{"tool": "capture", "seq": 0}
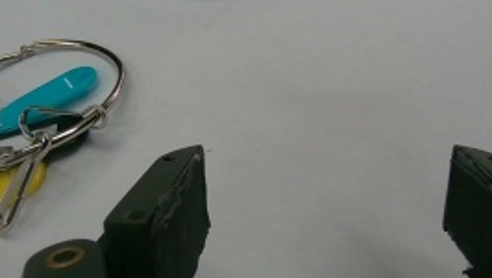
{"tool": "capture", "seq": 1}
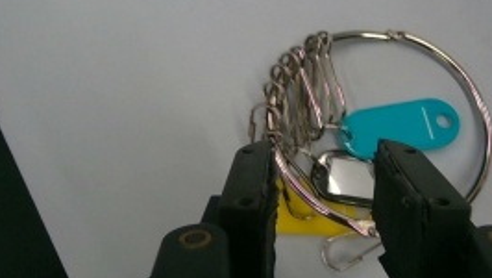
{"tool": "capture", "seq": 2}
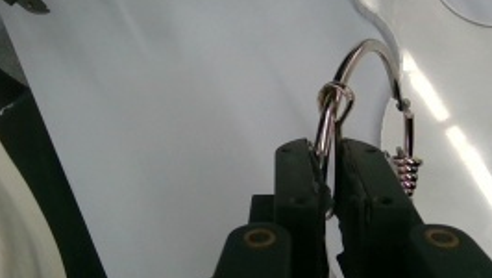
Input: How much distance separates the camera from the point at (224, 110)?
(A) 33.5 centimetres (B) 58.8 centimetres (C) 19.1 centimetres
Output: A
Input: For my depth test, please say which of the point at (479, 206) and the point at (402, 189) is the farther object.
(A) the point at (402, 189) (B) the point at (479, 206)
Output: B
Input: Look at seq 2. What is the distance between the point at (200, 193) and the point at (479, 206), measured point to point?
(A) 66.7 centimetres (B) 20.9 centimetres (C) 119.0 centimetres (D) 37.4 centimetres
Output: B
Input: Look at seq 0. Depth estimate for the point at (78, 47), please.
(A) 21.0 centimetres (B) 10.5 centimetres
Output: A
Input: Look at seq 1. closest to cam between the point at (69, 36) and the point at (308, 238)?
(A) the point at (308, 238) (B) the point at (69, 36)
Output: A
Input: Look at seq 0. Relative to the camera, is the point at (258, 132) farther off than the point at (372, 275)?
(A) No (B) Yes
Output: B
